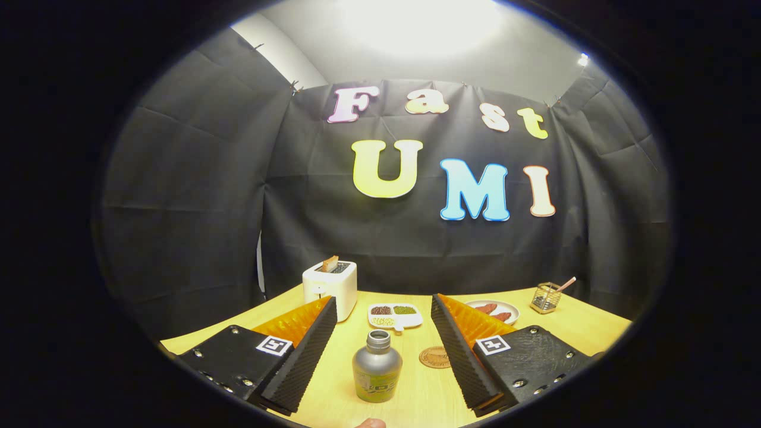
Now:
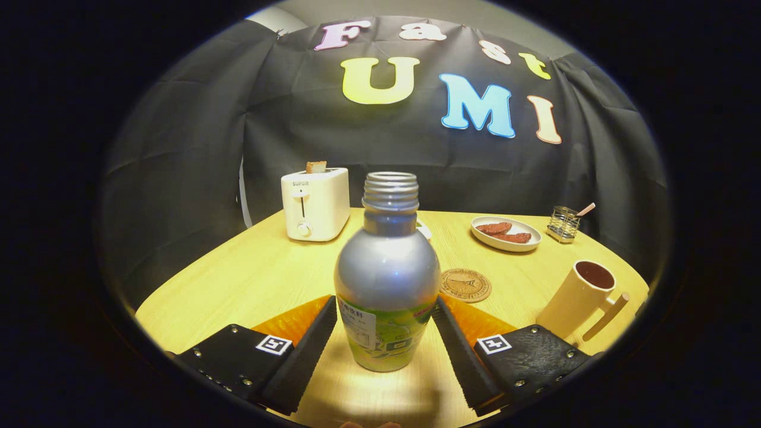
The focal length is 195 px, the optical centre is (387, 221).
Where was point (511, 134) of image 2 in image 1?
[505, 216]
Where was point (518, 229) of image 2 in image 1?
[501, 309]
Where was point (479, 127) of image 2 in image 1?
[475, 215]
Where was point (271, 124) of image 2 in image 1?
[289, 204]
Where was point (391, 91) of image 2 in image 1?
[396, 184]
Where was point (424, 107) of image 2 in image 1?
[426, 198]
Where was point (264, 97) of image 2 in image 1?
[283, 173]
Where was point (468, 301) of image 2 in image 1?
[441, 375]
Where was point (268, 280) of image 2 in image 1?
hidden
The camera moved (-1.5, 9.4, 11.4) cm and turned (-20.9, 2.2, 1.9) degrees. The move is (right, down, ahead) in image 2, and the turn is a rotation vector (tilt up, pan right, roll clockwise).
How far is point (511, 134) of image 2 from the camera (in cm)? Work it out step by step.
Match in image 1: (505, 216)
Lens distortion: too large to triangulate
Estimated depth ≈ 60.5 cm
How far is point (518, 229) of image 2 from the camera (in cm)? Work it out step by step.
Match in image 1: (501, 309)
Lens distortion: too large to triangulate
Estimated depth ≈ 46.1 cm
